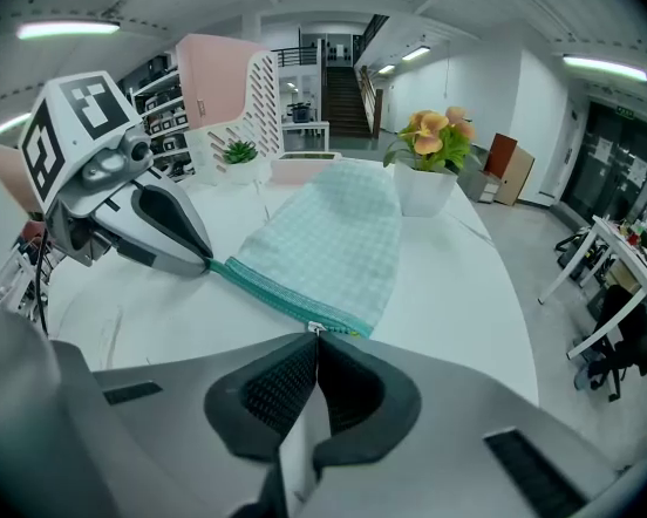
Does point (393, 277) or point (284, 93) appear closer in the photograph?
point (393, 277)

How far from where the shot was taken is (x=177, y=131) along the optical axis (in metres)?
1.951

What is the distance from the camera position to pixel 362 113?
3583 millimetres

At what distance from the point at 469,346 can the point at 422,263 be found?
8.8 centimetres

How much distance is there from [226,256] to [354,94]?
527.5cm

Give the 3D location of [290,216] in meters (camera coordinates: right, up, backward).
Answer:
(-0.033, 0.042, -0.169)

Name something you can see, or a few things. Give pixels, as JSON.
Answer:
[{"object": "teal band", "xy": [270, 286]}]

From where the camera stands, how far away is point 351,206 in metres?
0.178

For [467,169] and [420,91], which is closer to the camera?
[467,169]

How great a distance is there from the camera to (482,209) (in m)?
1.837

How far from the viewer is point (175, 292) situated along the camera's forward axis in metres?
0.140

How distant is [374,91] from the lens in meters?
3.301

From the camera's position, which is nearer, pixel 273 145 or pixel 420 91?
pixel 273 145

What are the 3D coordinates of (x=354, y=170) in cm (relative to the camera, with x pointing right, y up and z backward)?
(3.4, 9.5, -17.6)

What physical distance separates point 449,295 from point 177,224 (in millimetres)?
263

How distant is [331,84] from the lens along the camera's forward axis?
10.551ft

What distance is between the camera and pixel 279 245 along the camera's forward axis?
146mm

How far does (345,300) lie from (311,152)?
322 mm
